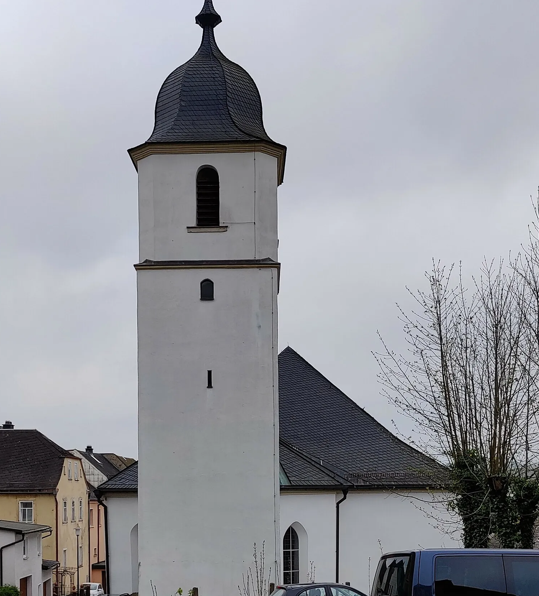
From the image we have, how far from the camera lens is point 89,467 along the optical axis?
2711 inches

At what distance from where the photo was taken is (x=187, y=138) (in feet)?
79.7

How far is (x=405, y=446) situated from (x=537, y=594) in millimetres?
19024

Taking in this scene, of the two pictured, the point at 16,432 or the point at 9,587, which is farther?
the point at 16,432

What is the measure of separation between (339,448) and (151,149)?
10.5 metres

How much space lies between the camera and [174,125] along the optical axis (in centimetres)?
2465

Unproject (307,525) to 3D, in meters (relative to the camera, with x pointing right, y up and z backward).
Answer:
(0.97, -5.85, -26.29)

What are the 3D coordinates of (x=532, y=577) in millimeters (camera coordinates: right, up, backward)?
(2859, -3034, -11102)

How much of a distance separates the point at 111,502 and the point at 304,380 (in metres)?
7.60

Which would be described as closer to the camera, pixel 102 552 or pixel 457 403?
pixel 457 403

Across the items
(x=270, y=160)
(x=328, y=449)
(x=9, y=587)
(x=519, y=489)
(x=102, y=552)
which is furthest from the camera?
(x=102, y=552)

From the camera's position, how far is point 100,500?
27.1 metres

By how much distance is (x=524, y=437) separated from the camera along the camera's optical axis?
19.2 m

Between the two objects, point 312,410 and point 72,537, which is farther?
point 72,537

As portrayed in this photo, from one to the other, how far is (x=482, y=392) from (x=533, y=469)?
170cm

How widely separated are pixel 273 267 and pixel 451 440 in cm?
642

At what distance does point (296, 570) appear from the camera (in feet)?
85.3

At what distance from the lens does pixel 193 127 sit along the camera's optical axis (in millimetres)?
24597

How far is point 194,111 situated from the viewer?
81.8ft

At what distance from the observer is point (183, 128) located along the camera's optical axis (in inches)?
967

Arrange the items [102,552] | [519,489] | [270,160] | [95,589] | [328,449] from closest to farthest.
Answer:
1. [519,489]
2. [270,160]
3. [328,449]
4. [95,589]
5. [102,552]

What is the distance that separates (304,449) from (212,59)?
1098 centimetres

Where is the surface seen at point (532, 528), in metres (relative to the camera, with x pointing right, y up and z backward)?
(5.00, -4.37, -19.37)
